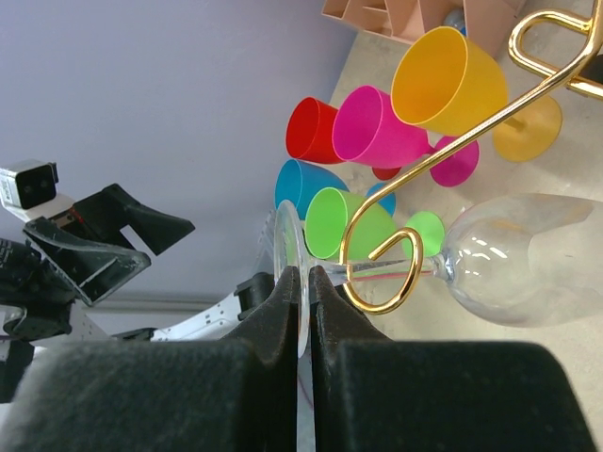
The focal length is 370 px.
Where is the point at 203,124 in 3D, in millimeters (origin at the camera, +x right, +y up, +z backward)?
(-207, 210, -730)

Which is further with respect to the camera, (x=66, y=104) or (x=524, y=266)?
(x=66, y=104)

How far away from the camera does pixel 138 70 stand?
2.086ft

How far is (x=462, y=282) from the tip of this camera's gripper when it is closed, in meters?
0.08

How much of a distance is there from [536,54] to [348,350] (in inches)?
19.44

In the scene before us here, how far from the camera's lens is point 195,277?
0.93 meters

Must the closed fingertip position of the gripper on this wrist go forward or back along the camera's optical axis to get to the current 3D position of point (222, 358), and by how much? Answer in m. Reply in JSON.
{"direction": "back", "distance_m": 0.116}

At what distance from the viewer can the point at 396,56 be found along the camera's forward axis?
1.988 feet

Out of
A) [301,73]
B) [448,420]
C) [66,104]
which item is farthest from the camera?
[301,73]

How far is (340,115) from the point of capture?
0.43 metres

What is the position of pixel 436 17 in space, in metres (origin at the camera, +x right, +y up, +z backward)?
(0.168, 0.278, -0.476)

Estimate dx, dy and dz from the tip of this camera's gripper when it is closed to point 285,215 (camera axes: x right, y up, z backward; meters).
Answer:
(-0.009, 0.023, -0.016)

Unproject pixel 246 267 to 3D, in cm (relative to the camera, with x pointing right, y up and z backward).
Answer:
(-16.1, -9.7, -97.2)

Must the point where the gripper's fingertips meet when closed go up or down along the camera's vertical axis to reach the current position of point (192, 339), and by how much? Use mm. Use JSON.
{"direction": "down", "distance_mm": 173}

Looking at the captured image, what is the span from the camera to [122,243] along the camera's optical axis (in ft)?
1.36

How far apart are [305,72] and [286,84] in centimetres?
4.6

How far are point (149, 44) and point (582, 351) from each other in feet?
2.41

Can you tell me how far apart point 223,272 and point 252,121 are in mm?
397

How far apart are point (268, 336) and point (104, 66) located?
27.55 inches

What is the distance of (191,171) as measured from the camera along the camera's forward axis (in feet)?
2.54

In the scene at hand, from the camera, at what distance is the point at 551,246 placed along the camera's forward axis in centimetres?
16.6

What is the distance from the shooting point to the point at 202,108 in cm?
71.2

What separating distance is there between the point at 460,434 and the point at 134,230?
443 mm

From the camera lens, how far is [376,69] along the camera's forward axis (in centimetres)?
64.6

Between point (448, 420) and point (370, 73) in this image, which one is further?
point (370, 73)

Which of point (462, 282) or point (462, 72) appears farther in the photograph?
point (462, 72)

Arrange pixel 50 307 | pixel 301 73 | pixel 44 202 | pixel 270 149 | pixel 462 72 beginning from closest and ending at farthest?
pixel 462 72, pixel 44 202, pixel 50 307, pixel 301 73, pixel 270 149
